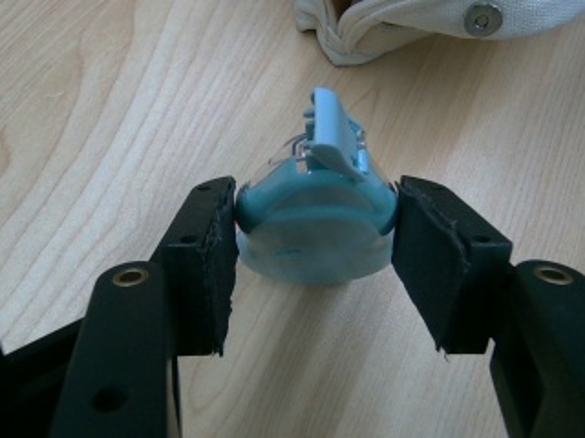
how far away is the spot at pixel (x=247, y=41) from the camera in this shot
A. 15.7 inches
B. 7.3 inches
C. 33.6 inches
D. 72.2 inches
B.
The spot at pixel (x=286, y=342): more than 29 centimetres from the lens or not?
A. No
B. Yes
A.
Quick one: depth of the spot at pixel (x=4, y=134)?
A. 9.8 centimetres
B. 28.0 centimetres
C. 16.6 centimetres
C.
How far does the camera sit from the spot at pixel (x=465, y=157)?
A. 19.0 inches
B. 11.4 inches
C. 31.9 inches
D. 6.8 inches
D.
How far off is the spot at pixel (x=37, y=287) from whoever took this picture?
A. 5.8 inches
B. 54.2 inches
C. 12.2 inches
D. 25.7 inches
A.
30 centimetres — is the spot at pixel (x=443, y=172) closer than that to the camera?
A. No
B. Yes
B.
